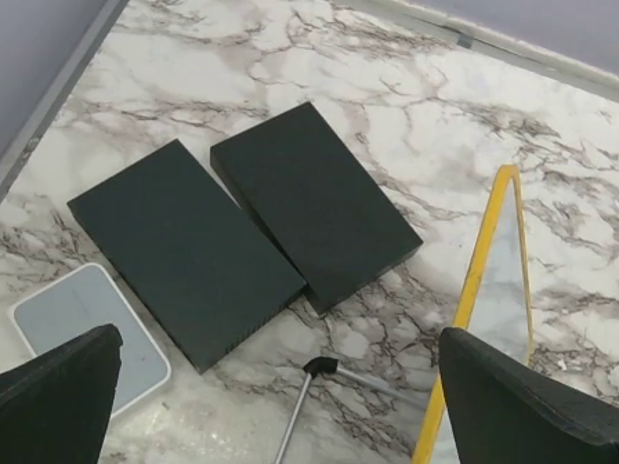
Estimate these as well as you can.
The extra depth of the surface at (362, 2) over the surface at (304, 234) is 17 cm.
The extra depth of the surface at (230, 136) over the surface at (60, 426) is 36 cm.
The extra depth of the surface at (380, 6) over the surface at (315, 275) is 18 cm.
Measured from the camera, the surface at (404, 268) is 44 cm away.
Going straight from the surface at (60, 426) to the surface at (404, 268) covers 36 cm.
